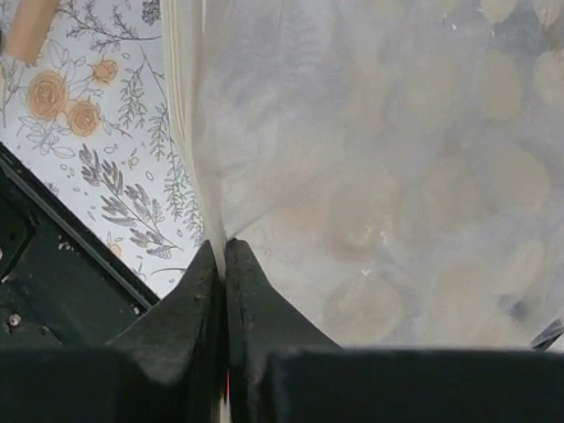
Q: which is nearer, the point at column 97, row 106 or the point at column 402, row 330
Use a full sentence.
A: The nearer to the camera, of the point at column 97, row 106 and the point at column 402, row 330, is the point at column 402, row 330.
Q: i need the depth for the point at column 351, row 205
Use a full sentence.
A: The distance between the lens and the point at column 351, row 205 is 0.349 m.
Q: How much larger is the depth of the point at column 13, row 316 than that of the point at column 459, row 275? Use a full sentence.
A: The distance from the camera to the point at column 13, row 316 exceeds that to the point at column 459, row 275 by 0.079 m.
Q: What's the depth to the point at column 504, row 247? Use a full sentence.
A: In camera coordinates, the point at column 504, row 247 has a depth of 0.327 m.
